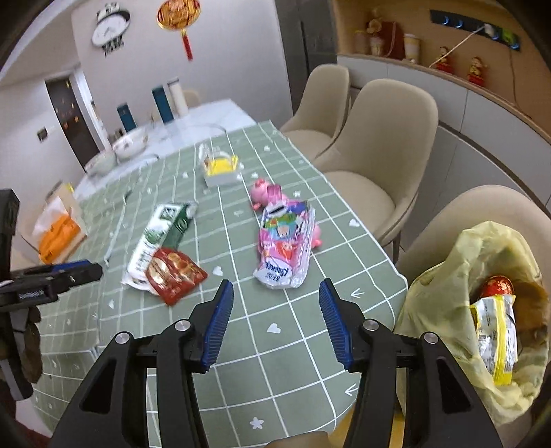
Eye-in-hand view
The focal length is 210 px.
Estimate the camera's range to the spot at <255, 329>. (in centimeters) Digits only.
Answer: 21.3
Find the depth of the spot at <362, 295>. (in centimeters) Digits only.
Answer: 21.9
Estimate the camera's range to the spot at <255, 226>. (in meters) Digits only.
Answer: 0.315
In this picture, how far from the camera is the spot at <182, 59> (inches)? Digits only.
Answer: 49.1
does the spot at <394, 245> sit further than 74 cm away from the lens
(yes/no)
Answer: Yes.
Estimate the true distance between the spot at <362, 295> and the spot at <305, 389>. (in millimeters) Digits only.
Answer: 119
